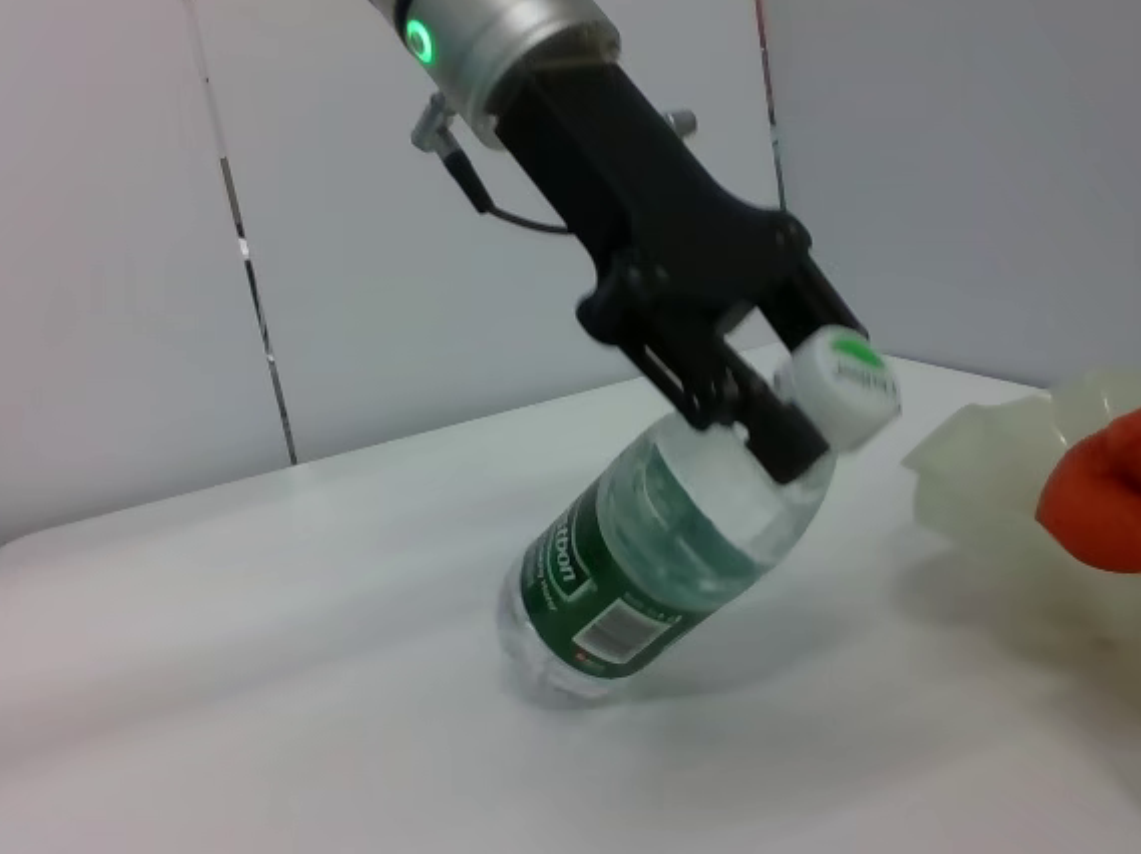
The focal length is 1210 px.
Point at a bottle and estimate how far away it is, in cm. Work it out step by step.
Position in the image: (686, 522)
Endpoints: (635, 443), (751, 584)
Apparent span = √((751 − 635)² + (584 − 443)²) = 183 px
True span ≈ 5.6 cm
Depth = focal length × true span / apparent span = 1210 × 5.6 / 183 = 37.0 cm
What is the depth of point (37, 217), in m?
0.785
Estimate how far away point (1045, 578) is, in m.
0.408
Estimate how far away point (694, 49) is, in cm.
90.5
